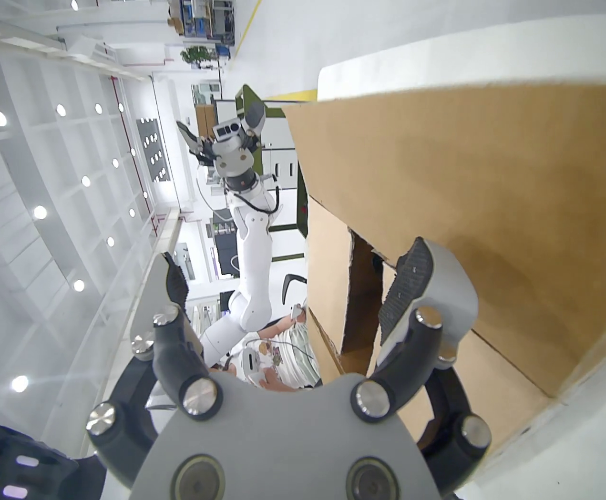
### What depth would a depth sensor at the camera report for the spot at column 226, row 243, in m? Round it.
6.0

### How much is the distance from the spot at column 73, row 381 to the spot at column 132, row 185, in m? Round it.
4.8

### Range to the spot at column 49, row 394, in m? Round it.
3.3

### Give the depth of the spot at column 132, row 185 relative to the camera. Report lengths in m. Round it.
6.0

### By what amount is the spot at column 73, row 381 deeper than the spot at column 386, row 200, in m? Round it.
3.4

